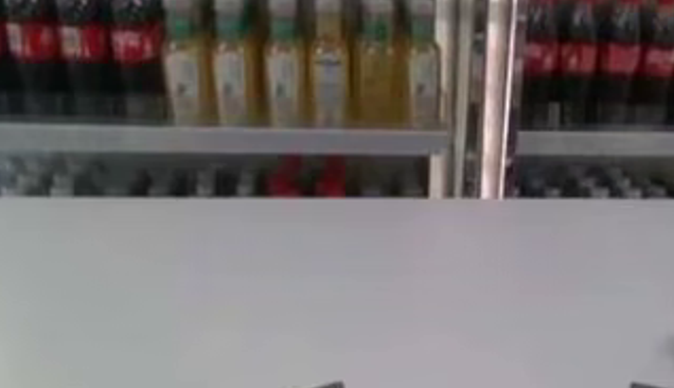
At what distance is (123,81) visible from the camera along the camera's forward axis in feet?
3.688

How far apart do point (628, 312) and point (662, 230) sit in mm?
154

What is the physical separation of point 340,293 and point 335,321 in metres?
0.034

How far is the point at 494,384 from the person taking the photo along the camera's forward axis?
36.9cm

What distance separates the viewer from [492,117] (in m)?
1.016

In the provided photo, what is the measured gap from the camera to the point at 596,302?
445 millimetres

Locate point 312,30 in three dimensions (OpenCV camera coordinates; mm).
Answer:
(-33, -253, 1118)

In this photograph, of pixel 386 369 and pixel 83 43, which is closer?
pixel 386 369

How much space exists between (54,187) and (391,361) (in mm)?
990

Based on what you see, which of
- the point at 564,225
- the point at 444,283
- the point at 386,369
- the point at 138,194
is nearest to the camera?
the point at 386,369

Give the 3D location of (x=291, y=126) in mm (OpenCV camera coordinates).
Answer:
(-67, -106, 1138)

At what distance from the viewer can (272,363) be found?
39.2cm

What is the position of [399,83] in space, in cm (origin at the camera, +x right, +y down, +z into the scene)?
(10.4, -17.6, 112.8)

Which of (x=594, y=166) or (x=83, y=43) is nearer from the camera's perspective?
(x=83, y=43)

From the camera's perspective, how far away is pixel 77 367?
393mm

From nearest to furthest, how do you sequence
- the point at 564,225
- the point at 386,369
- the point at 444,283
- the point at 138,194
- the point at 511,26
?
the point at 386,369 < the point at 444,283 < the point at 564,225 < the point at 511,26 < the point at 138,194

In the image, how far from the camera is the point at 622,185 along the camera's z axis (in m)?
1.280

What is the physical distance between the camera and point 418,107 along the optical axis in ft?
3.701

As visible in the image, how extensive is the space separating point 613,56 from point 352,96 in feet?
1.437

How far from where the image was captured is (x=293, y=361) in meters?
0.393

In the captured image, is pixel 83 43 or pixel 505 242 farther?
pixel 83 43

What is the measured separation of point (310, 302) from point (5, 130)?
822mm

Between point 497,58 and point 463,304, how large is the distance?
62.5 cm
